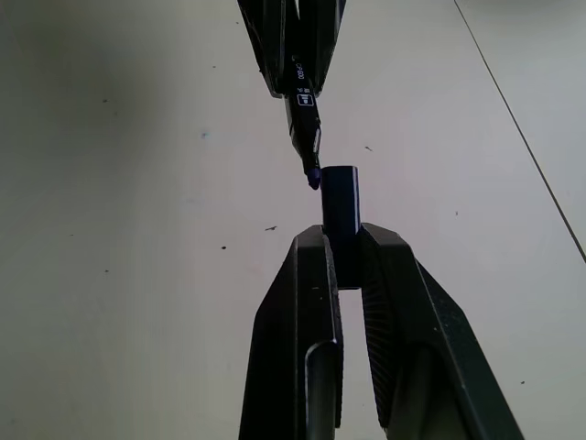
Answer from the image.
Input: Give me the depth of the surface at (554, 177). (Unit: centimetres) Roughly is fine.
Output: 25 cm.
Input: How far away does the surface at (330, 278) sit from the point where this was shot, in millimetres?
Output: 70 mm.
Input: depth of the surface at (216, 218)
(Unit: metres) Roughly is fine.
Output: 0.19 m.
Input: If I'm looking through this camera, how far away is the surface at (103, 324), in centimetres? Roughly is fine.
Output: 15 cm.
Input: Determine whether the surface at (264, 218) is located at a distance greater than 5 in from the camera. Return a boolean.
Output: True
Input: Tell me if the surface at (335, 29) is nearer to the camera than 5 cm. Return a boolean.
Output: False
